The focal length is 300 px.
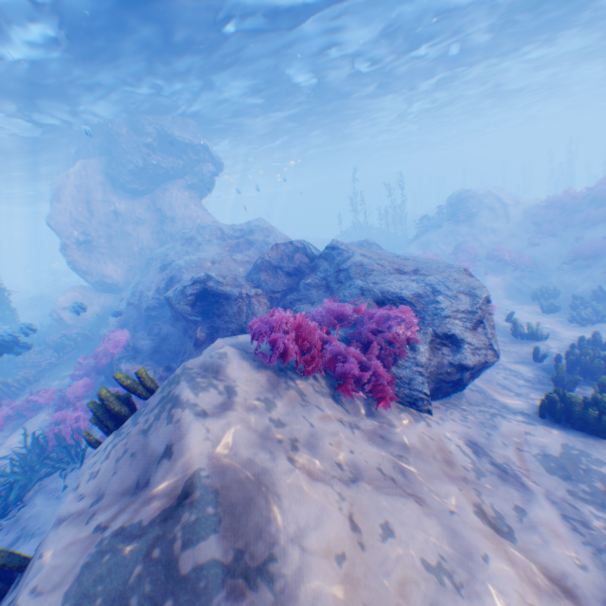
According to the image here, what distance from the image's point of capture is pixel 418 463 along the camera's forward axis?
3.93 m

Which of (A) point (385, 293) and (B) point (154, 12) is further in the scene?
(B) point (154, 12)

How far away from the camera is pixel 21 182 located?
28.6 meters

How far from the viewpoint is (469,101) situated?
29406mm

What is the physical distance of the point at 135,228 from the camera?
1917 cm

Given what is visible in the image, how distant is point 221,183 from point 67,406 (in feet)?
156

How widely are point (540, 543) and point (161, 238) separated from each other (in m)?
20.9

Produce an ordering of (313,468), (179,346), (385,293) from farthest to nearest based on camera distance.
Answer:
1. (179,346)
2. (385,293)
3. (313,468)

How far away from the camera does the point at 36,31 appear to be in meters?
10.6

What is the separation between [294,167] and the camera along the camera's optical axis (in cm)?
4803

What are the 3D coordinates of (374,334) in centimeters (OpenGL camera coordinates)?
(137, -61, -580)

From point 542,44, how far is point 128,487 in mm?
29831

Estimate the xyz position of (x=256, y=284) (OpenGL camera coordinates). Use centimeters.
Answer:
(-152, 60, -984)

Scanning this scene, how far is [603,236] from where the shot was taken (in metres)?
15.2

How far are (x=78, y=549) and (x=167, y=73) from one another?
1867cm

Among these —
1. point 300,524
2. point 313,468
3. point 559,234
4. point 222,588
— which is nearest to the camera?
point 222,588

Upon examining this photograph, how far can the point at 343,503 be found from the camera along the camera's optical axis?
279 cm

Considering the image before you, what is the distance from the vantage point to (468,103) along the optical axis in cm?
3002

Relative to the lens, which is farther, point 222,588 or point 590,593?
point 590,593

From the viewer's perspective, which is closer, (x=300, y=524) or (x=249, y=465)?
(x=300, y=524)

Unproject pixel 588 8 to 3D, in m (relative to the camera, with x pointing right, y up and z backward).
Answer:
(15.12, 15.57, -16.05)

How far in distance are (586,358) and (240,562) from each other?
367 inches

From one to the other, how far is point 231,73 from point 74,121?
33.5 feet
